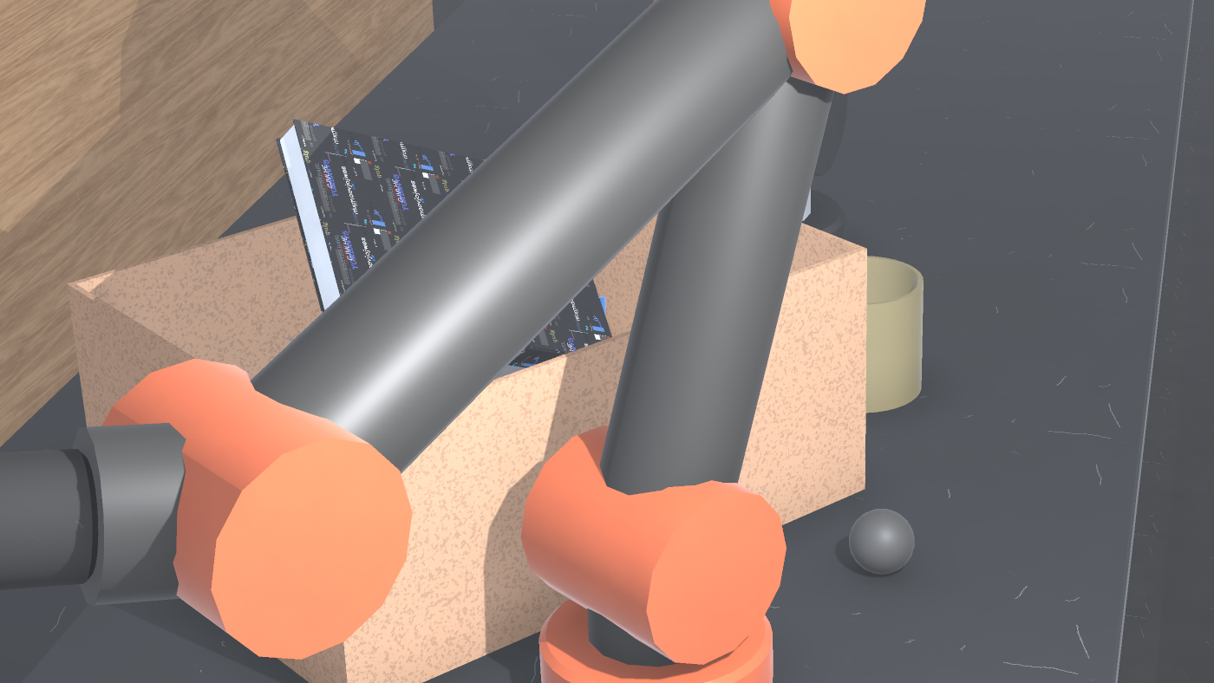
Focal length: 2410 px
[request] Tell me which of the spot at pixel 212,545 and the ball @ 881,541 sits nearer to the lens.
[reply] spot at pixel 212,545
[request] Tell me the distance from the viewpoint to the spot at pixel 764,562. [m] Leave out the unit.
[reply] 1.32
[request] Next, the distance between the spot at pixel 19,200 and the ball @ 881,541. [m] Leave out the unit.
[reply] 0.88
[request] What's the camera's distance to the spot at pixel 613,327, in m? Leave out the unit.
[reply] 1.75
